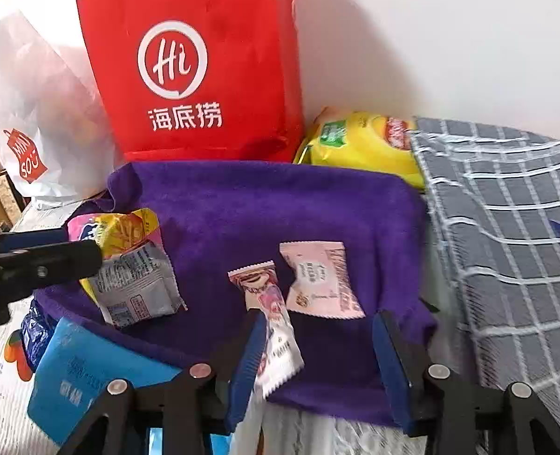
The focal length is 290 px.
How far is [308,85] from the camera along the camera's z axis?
1.132 ft

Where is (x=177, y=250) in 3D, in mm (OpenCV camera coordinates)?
(-99, 21, 265)

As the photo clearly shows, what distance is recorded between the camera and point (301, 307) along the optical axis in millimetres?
191

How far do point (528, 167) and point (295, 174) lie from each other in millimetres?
267

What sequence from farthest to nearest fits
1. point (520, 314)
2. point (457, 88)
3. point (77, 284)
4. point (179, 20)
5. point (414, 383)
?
point (457, 88) → point (77, 284) → point (179, 20) → point (520, 314) → point (414, 383)

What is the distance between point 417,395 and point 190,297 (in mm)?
198

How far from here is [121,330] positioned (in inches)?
7.74

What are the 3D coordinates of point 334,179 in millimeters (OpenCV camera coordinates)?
(53, -47, 275)

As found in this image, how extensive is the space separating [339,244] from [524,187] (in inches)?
8.67

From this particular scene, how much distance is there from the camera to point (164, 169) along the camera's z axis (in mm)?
321

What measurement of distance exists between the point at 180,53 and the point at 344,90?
212mm

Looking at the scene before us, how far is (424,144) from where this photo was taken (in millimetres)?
239

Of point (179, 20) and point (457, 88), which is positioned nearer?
point (179, 20)

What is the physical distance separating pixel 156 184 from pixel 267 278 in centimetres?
21.5

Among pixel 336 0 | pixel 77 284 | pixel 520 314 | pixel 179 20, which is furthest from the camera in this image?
pixel 336 0

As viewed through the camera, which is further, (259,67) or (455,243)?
(259,67)

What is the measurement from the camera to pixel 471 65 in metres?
0.267

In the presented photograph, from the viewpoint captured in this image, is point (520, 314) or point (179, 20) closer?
point (520, 314)

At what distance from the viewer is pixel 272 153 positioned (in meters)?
0.291

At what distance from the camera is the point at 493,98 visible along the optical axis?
0.939ft

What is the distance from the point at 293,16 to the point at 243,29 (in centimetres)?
8.9

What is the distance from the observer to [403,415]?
0.061 metres

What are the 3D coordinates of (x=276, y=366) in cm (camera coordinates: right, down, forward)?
(-0.4, 6.9, 13.2)
